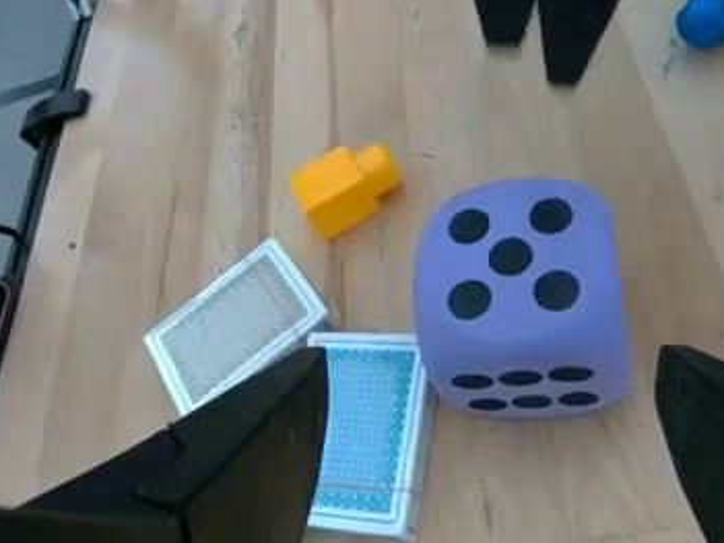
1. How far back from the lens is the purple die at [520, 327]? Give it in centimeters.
23.9
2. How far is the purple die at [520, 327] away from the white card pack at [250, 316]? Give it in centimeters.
17.0
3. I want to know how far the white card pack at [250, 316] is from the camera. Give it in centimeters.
35.2
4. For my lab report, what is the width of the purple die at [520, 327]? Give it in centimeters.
7.6
